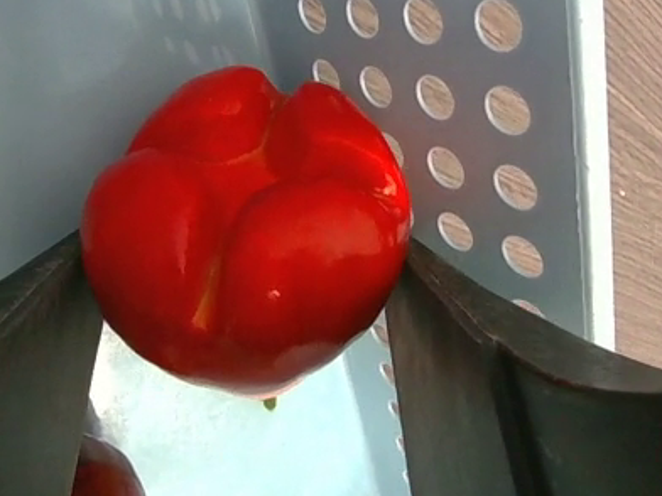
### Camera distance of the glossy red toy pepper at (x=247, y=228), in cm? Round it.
Maybe 11 cm.

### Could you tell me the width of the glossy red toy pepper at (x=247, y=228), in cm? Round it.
6 cm wide.

